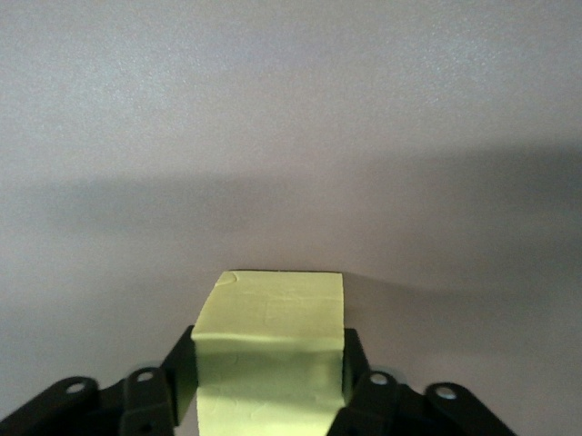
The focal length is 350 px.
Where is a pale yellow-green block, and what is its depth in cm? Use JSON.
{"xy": [267, 333], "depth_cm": 13.7}
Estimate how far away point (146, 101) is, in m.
0.174
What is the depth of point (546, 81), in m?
0.153
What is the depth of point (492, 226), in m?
0.172
